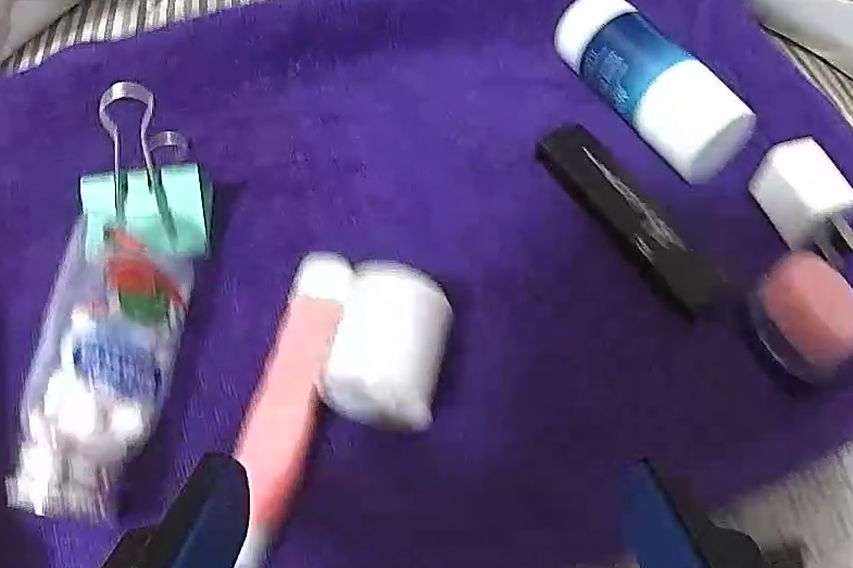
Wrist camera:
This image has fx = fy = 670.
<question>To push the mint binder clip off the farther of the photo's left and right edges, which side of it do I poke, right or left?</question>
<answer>left</answer>
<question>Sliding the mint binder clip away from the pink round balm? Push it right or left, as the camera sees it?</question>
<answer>left</answer>
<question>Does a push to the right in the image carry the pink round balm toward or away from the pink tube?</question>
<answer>away from</answer>
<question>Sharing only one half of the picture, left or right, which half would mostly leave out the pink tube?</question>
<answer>right</answer>
